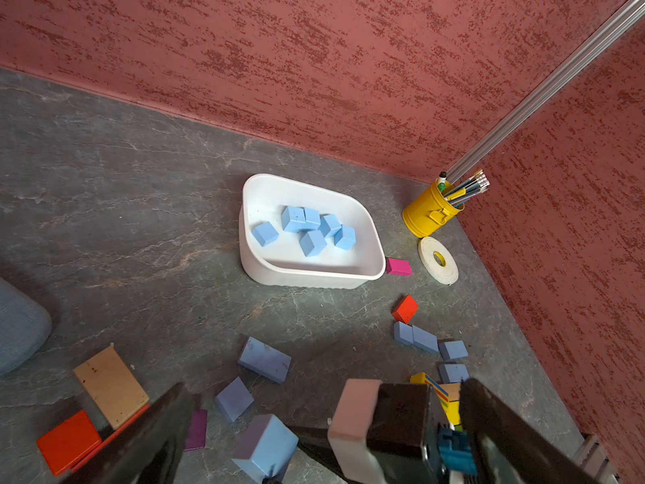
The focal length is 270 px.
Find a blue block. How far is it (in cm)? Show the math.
Position in the image: (260, 358)
Opposite edges: (243, 349), (288, 370)
Size in the image = sqrt((288 - 243)**2 + (370 - 349)**2) = 50 px
Physical size ~ 6.1 cm
Depth = focal length * physical size / size in the image = 270 * 6.1 / 50 = 32.9 cm
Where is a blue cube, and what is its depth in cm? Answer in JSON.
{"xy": [292, 217], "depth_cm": 45.4}
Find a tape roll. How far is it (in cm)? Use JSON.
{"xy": [440, 264], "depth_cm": 67.5}
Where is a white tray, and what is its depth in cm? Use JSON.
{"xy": [338, 261], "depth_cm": 49.9}
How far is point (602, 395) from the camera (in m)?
0.63
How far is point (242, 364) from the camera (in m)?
0.32
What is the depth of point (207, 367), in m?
0.31
